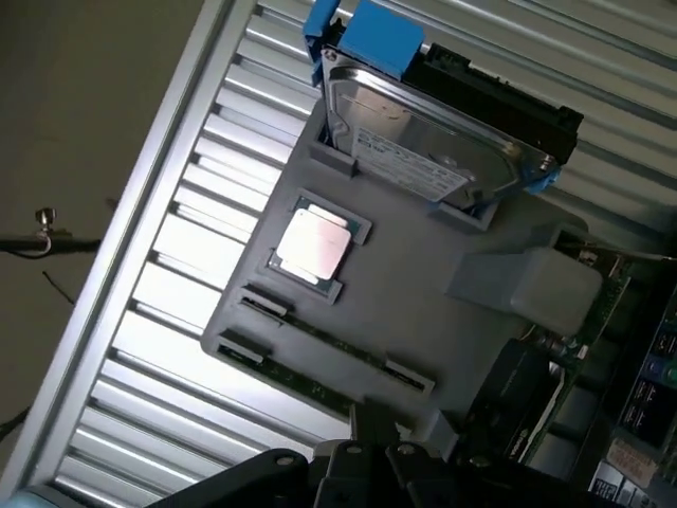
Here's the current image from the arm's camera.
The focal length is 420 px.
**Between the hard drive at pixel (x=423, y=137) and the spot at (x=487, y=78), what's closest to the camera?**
The spot at (x=487, y=78).

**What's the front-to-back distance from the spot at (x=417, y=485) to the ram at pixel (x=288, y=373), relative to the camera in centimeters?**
20.3 cm.

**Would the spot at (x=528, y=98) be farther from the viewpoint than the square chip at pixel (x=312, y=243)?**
No.

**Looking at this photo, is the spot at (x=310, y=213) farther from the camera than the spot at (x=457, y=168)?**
Yes.

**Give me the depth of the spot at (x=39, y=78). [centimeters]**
120.4 cm.

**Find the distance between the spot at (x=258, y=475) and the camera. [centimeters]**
9.4 cm.

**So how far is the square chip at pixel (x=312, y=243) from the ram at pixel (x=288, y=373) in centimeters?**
9.2 cm.

